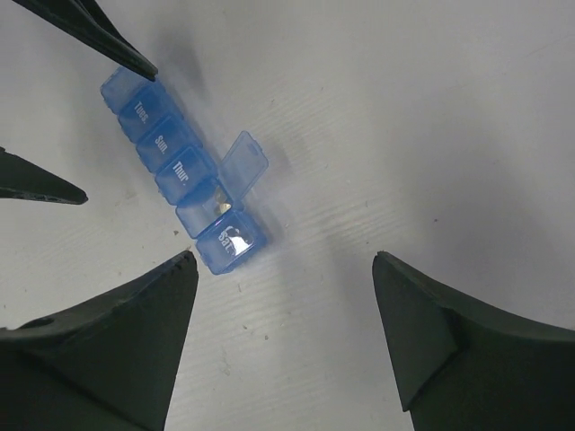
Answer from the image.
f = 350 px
Q: What's the distance from my viewpoint to the point at (314, 81)? Report lengths in m.
A: 0.234
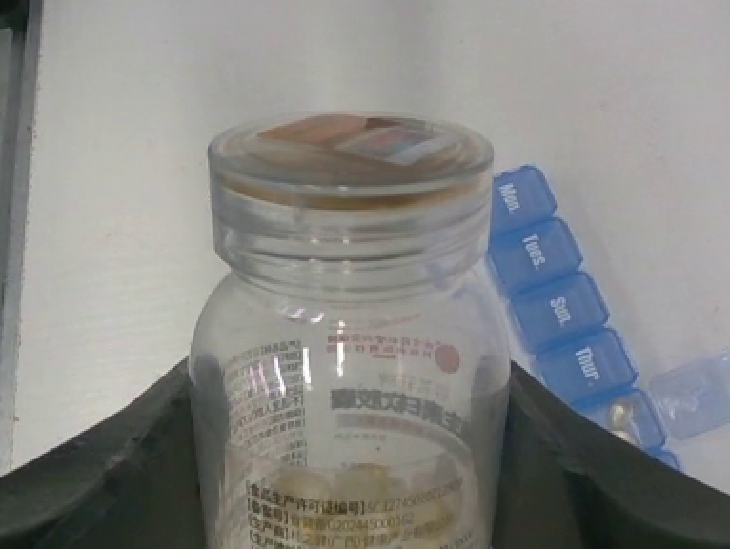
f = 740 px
Q: What's the distance from my viewpoint to the point at (427, 269)? Report lengths in m.
A: 0.095
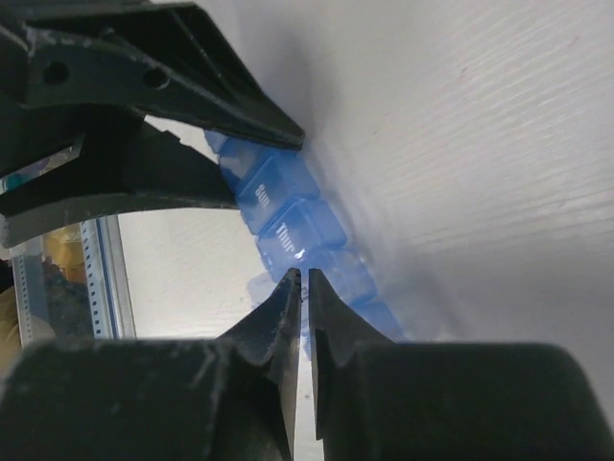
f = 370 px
Q: What's the distance from my viewpoint to the point at (290, 362)? Report lengths in m.
A: 0.090
